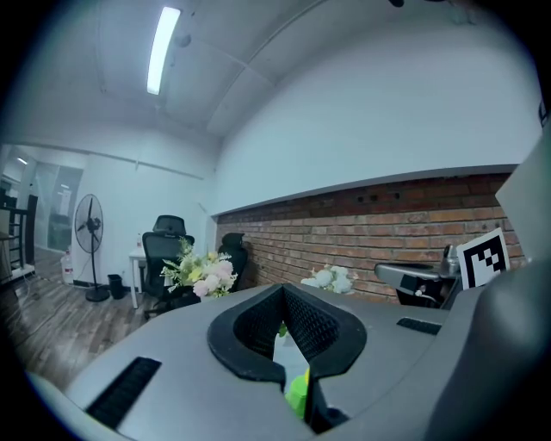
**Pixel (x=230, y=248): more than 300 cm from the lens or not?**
no

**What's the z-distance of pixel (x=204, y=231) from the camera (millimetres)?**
It's roughly 2266 mm from the lens.

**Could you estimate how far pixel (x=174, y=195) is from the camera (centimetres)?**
192.0 cm.

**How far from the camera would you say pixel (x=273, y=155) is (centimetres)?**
It's roughly 106.0 cm from the lens.

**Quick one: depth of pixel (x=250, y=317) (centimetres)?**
Its depth is about 7.0 cm.

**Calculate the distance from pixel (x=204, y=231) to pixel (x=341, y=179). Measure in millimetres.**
It's about 2443 mm.

